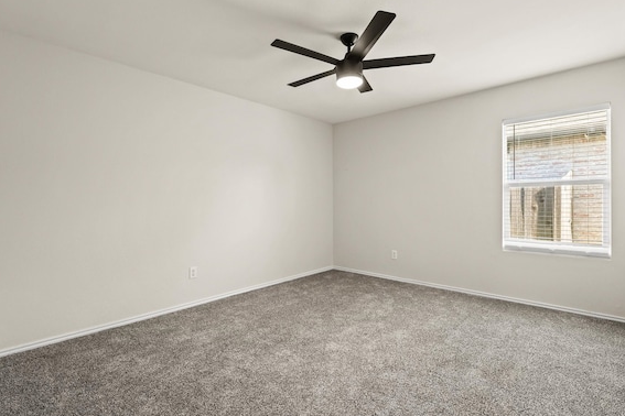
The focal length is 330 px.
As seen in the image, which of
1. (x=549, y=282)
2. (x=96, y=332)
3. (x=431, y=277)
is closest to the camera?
(x=96, y=332)

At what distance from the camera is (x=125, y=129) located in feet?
10.6

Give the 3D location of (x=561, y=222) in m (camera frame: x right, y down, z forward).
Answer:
(2.70, 0.16, 3.59)

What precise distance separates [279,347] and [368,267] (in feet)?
9.14

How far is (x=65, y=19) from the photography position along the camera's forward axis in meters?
2.44

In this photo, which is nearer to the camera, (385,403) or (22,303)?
(385,403)

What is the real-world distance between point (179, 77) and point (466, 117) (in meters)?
3.43

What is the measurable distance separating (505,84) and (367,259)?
2.99 metres

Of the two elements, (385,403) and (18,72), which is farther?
(18,72)

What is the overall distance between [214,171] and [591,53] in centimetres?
398

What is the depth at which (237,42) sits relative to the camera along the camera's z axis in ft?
9.18

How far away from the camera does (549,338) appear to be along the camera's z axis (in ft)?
9.33

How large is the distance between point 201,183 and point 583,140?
4151mm

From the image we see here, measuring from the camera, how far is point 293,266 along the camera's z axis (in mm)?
5039

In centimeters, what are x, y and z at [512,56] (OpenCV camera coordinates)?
(186, -142, 308)

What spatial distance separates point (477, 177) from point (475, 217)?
49 centimetres

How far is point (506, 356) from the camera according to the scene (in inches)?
100

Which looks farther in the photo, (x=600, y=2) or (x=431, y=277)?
(x=431, y=277)

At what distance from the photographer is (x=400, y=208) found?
4826mm

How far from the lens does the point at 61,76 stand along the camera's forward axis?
285 cm

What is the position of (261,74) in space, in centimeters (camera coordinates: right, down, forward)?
(-53, -141, 349)

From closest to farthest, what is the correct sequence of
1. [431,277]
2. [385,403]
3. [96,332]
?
[385,403] → [96,332] → [431,277]

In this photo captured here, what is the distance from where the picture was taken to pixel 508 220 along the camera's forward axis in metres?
3.93
